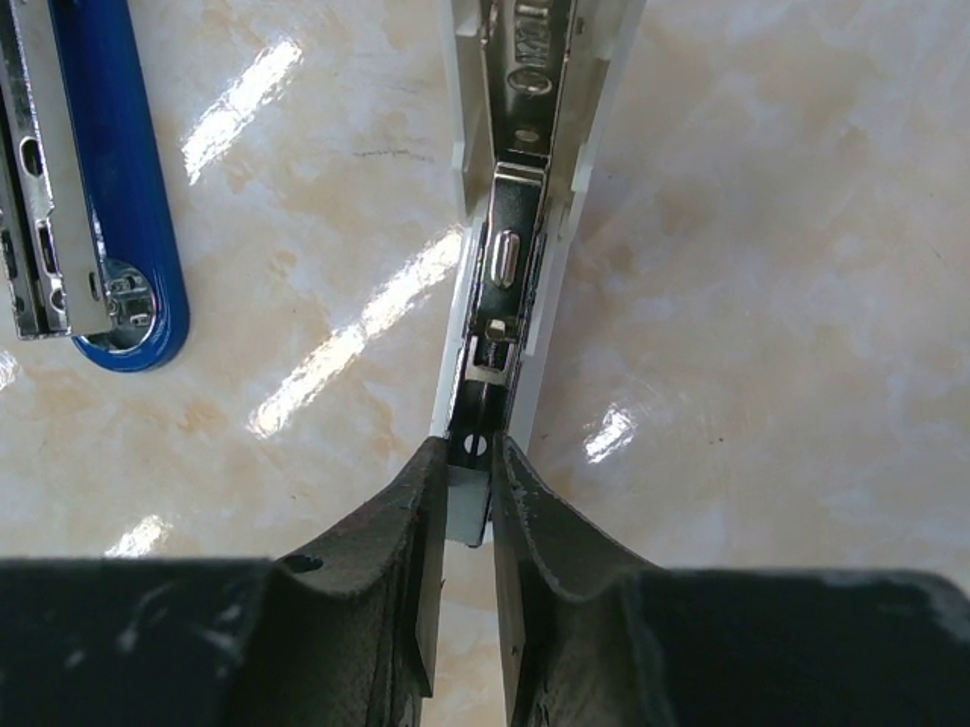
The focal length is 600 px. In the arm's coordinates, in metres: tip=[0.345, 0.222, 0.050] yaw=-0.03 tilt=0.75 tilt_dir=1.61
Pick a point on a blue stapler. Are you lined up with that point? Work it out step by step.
Blue stapler: at (93, 265)
Spot straight below the gripper: (470, 449)
Gap right in the image ≈ -0.104 m
Gap up in the image ≈ 0.046 m
Image right, in the arm's axes = (cos(yaw), sin(yaw)) = (cos(-0.03), sin(-0.03)) = (1.000, -0.030)
Image up, in the arm's axes = (-sin(yaw), cos(yaw)) = (0.030, 1.000)
Move = gap right × image right + gap up × image up = -0.104 × (1.000, -0.030) + 0.046 × (0.030, 1.000) = (-0.103, 0.049) m
New position = tip + move = (0.345, 0.222) + (-0.103, 0.049) = (0.242, 0.271) m
Length of the move = √((-0.103)² + 0.049²) = 0.114 m
Lined up (within 0.02 m)? 0.114 ≥ 0.02, so no
